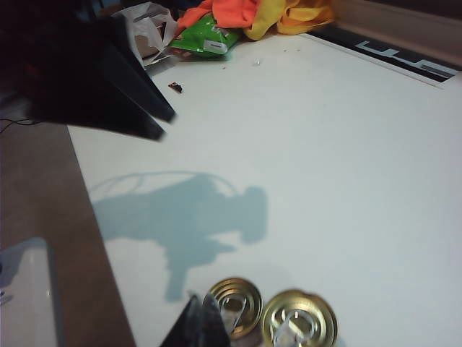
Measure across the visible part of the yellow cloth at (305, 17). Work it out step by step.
True span ≈ 12.1 cm
Edges: (281, 17), (333, 17)
Span in the image = 333 − 281 = 52 px
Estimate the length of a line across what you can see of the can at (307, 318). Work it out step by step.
True span ≈ 5.3 cm
Edges: (261, 318), (336, 318)
Span in the image = 336 − 261 = 75 px
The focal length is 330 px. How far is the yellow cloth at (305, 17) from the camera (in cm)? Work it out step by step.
Depth = focal length × true span ÷ span in the image = 330 × 12.1 ÷ 52 = 76.8 cm
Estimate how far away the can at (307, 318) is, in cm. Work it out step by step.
Depth = focal length × true span ÷ span in the image = 330 × 5.3 ÷ 75 = 23.3 cm
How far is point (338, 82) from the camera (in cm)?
58.7
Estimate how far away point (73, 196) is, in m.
0.536
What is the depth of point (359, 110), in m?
0.517
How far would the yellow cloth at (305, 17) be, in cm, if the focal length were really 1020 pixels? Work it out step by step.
Depth = focal length × true span ÷ span in the image = 1020 × 12.1 ÷ 52 = 237.3 cm
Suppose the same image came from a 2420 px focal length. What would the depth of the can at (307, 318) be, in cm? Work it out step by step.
Depth = focal length × true span ÷ span in the image = 2420 × 5.3 ÷ 75 = 171.0 cm
